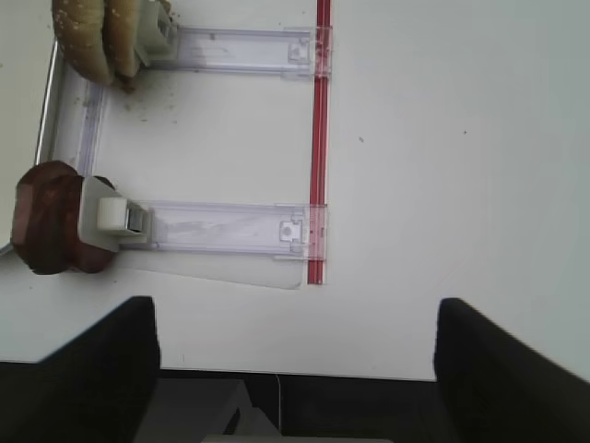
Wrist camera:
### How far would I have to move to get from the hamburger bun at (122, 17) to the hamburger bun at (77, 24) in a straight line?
about 2.4 cm

